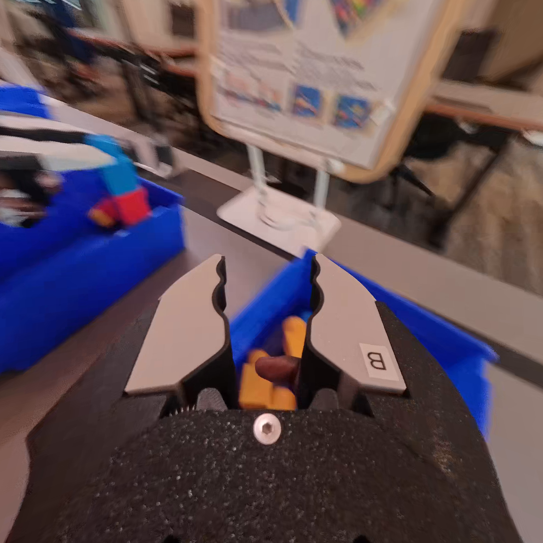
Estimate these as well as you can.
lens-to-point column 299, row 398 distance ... 22.2 cm
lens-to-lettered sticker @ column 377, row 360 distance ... 7.0 cm
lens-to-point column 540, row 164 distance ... 266.1 cm
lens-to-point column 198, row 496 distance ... 4.1 cm
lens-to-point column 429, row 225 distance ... 173.0 cm
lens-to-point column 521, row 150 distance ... 292.3 cm
